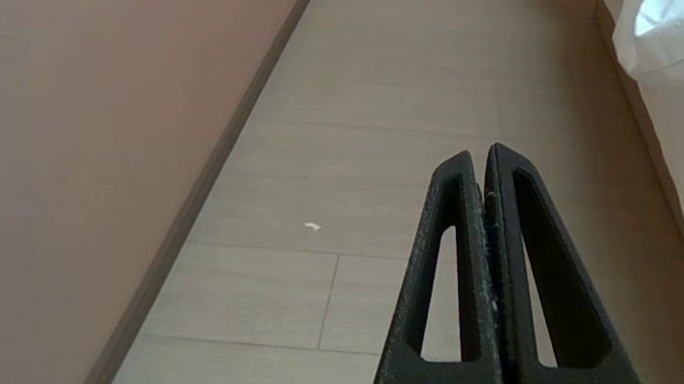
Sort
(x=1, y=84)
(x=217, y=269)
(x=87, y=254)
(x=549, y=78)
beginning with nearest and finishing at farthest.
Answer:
(x=1, y=84), (x=87, y=254), (x=217, y=269), (x=549, y=78)

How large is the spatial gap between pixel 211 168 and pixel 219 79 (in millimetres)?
171

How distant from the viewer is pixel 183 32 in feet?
3.447

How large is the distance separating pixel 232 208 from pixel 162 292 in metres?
0.211

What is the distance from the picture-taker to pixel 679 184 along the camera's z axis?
2.022 feet

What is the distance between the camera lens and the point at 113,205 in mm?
875

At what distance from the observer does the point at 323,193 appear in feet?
3.906

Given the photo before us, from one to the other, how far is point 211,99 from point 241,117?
0.521ft

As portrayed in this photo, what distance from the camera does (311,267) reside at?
3.425 feet

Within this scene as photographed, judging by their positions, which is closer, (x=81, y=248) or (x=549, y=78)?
(x=81, y=248)

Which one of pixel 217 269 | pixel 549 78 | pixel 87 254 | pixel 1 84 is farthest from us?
pixel 549 78

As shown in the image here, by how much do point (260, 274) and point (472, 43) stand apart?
954 millimetres

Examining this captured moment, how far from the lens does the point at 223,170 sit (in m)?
1.248

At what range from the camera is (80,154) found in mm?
790

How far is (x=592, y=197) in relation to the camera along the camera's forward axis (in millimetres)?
1157

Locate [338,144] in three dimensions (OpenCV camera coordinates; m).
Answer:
(-0.005, -0.096, 1.307)

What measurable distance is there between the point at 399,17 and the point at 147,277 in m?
1.108

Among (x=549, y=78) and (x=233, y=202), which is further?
(x=549, y=78)

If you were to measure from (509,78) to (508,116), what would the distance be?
17.7 centimetres

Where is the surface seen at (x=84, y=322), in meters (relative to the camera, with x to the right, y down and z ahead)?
(-0.316, 0.163, 0.828)

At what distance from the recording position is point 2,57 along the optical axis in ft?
2.123

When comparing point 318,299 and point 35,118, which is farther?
point 318,299

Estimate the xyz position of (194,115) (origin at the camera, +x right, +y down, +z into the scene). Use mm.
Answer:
(-248, -130, 1121)
